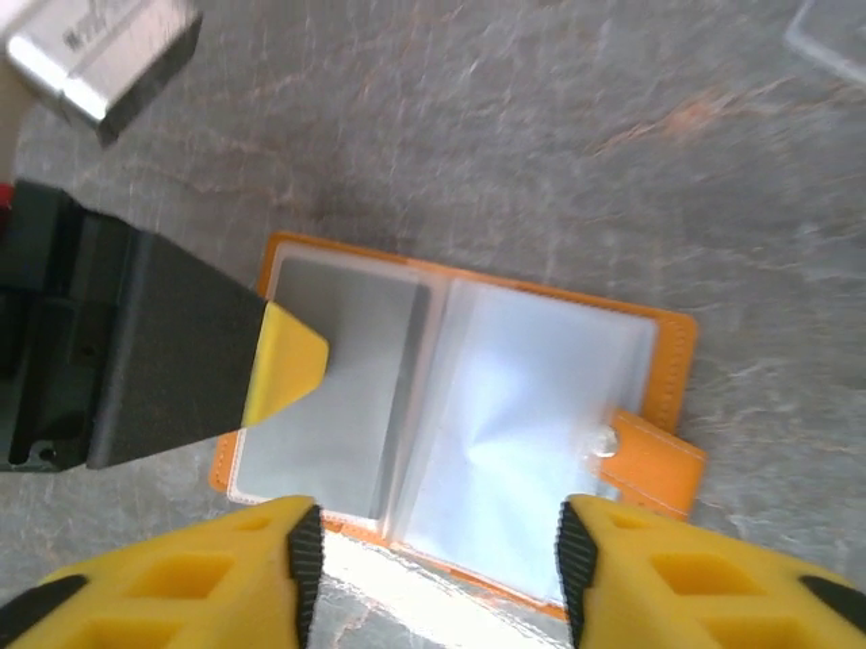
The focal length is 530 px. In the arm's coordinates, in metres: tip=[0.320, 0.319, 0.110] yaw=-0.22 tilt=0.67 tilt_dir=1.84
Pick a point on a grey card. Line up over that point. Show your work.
Grey card: pixel (359, 338)
Where the gripper would land: (526, 461)
Offset right in the image ≈ -0.062 m
Offset up in the image ≈ 0.042 m
Image right, in the arm's axes = (cos(yaw), sin(yaw)) = (cos(-0.22), sin(-0.22)) = (0.976, -0.218)
Image up, in the arm's axes = (-sin(yaw), cos(yaw)) = (0.218, 0.976)
Move = offset right × image right + offset up × image up = -0.062 × (0.976, -0.218) + 0.042 × (0.218, 0.976) = (-0.051, 0.055) m
Target = tip + move = (0.320, 0.319) + (-0.051, 0.055) = (0.269, 0.374) m
Length of the move = √((-0.051)² + 0.055²) = 0.075 m
Lined up before moving (within 0.02 m)? 0.075 ≥ 0.02, so no
